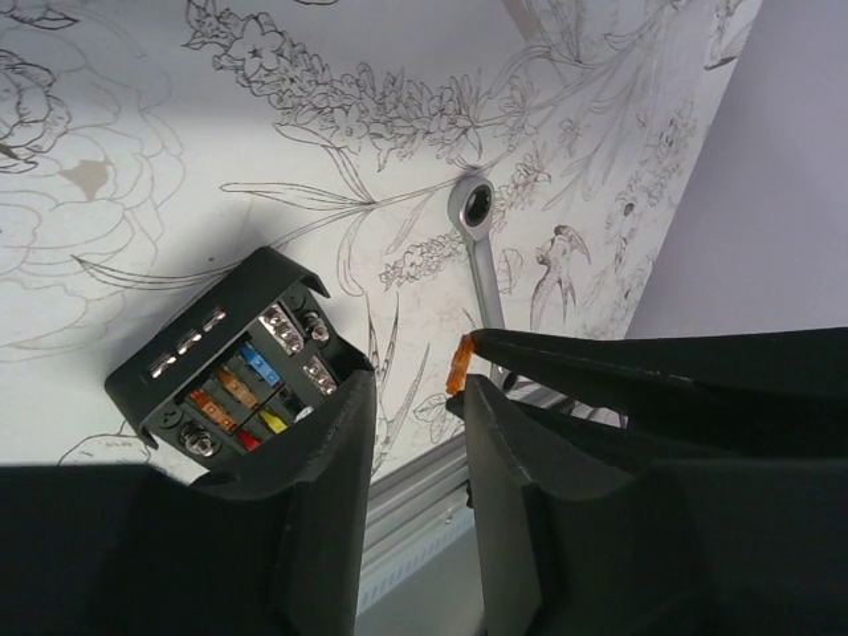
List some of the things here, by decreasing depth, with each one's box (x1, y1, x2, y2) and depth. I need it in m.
silver ratchet wrench: [448, 175, 507, 387]; 0.313 m
black fuse box: [105, 248, 371, 469]; 0.206 m
blue fuse: [240, 344, 282, 387]; 0.205 m

